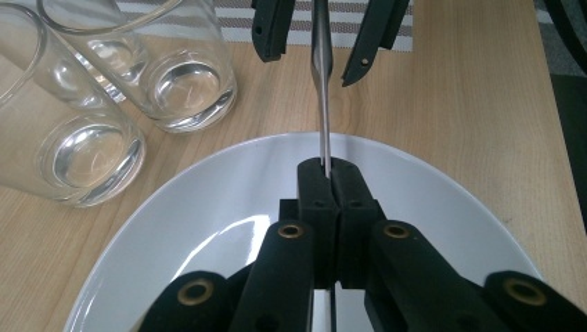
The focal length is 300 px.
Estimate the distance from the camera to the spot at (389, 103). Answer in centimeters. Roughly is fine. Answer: ~19 centimeters.
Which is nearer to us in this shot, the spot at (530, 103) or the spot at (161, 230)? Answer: The spot at (161, 230).
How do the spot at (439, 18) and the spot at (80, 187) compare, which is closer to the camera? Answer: The spot at (80, 187).
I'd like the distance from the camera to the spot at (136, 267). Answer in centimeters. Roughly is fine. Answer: ~14 centimeters.
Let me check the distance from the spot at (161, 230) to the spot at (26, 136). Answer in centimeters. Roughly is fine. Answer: ~7 centimeters.
